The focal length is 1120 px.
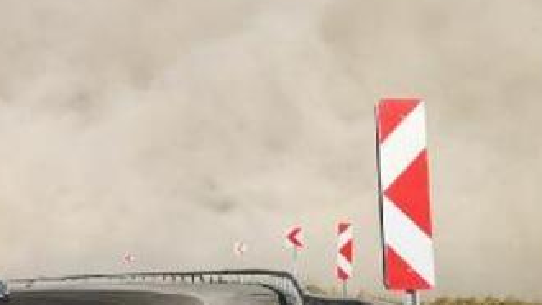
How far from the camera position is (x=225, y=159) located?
218ft

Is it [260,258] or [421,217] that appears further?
[260,258]

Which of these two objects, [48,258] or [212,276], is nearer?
[212,276]

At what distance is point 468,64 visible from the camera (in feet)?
231

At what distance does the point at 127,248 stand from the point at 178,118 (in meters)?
8.55

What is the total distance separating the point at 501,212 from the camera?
62.1 metres

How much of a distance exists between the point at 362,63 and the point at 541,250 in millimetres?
17261

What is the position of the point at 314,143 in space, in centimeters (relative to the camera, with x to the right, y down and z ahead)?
(260, -55, 6735)

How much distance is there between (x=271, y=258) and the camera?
63.1 metres

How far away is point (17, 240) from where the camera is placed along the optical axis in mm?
66816

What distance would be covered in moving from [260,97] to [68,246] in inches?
586

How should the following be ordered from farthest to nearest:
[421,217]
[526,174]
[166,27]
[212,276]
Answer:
[166,27] > [526,174] > [212,276] > [421,217]

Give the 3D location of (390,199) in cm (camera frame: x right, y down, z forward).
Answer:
(78, 31, 739)

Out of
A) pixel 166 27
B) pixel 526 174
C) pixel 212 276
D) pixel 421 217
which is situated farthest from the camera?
pixel 166 27

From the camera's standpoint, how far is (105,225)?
66.6 metres

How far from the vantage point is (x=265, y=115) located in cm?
6796

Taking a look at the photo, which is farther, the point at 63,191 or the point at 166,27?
the point at 166,27

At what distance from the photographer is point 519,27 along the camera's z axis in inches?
2783

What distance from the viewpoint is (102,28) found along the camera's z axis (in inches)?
3039

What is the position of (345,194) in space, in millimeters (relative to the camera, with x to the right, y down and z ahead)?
(4344, 2445, 65621)

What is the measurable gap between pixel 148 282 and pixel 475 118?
76.0 ft

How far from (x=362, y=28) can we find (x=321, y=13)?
11.2ft

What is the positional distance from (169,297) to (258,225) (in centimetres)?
2539
